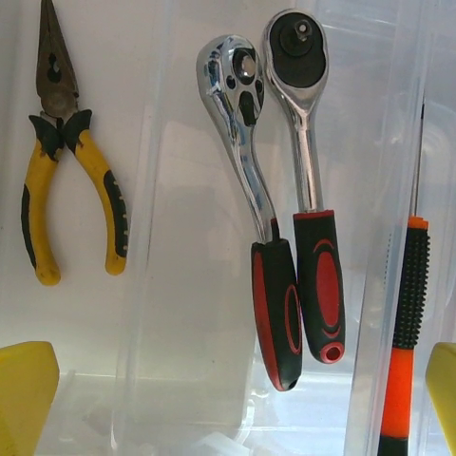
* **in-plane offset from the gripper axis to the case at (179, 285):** Left by 0.039 meters, then down by 0.065 meters
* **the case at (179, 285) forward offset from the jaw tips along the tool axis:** 0.124 meters
